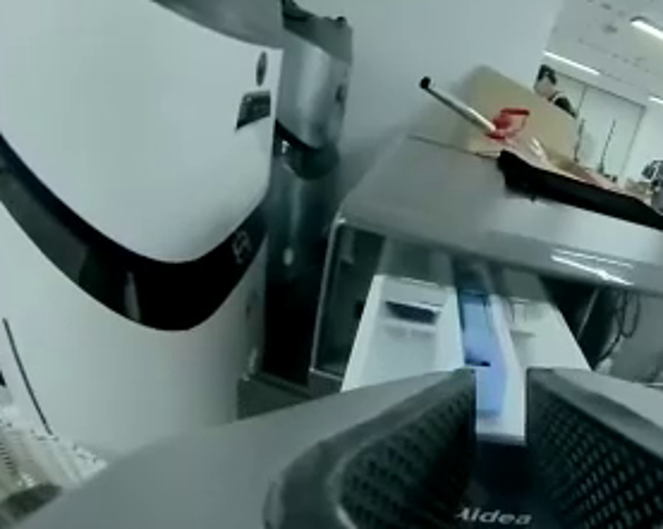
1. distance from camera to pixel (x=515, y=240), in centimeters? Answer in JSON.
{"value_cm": 26.9}
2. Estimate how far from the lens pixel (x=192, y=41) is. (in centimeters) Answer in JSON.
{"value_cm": 39.4}
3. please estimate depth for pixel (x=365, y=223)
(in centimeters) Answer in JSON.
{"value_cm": 26.5}
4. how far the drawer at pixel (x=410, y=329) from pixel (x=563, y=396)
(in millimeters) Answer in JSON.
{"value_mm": 165}
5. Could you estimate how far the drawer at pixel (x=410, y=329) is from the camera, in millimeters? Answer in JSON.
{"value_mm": 245}
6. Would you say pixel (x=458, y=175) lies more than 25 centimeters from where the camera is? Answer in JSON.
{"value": true}
